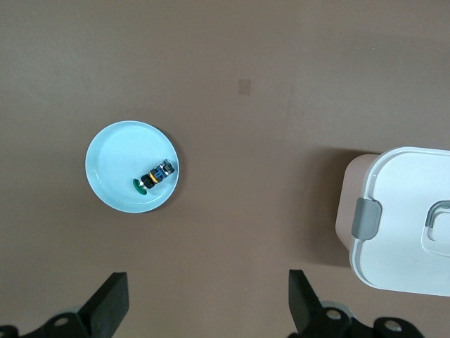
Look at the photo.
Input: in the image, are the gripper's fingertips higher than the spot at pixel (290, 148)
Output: No.
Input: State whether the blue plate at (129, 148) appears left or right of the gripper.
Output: Hmm, left.
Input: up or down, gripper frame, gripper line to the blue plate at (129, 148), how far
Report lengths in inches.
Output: 3.0 inches up in the wrist view.
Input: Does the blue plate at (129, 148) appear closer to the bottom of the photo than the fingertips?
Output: No.
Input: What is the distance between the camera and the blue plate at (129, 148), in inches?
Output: About 21.6 inches from the camera.
